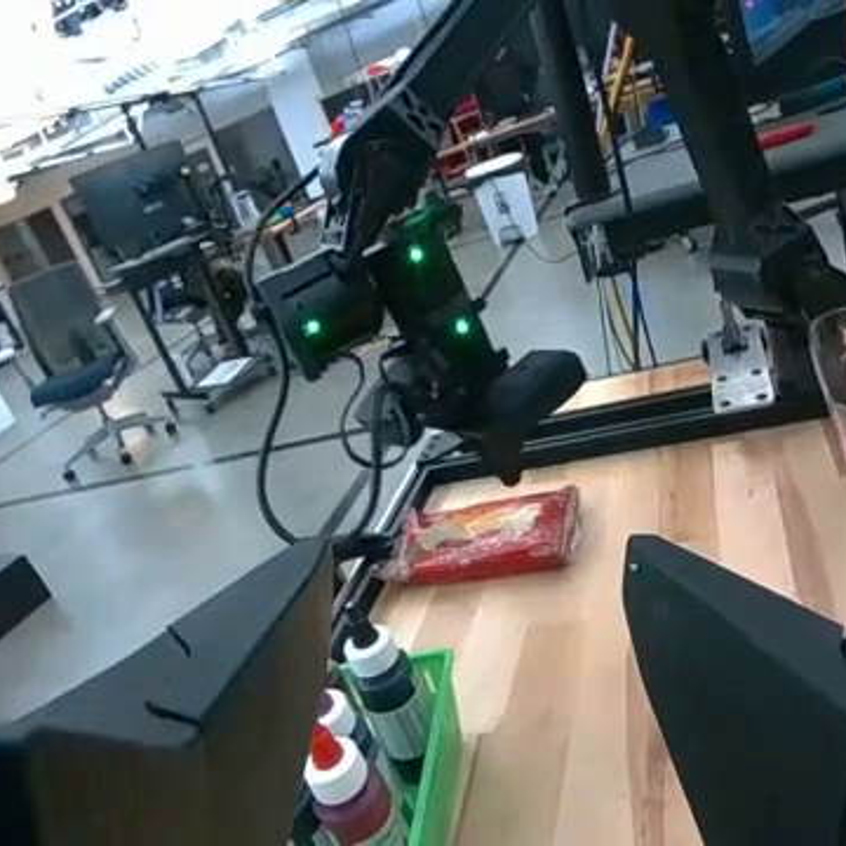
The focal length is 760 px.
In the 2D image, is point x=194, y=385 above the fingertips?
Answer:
yes
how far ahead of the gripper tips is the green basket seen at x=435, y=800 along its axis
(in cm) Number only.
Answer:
20.8
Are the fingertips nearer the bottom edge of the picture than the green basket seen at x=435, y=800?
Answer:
no
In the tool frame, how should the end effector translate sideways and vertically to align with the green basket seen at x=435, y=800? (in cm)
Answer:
right by 0.1, then down by 26.0
